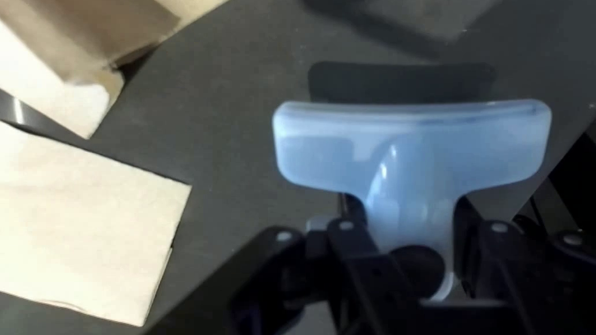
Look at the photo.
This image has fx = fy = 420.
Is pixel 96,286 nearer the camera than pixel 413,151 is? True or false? False
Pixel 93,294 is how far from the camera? 26.3 centimetres
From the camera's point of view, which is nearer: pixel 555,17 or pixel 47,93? Pixel 555,17
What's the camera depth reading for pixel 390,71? 16.3 centimetres
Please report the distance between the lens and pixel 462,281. 15.0 centimetres
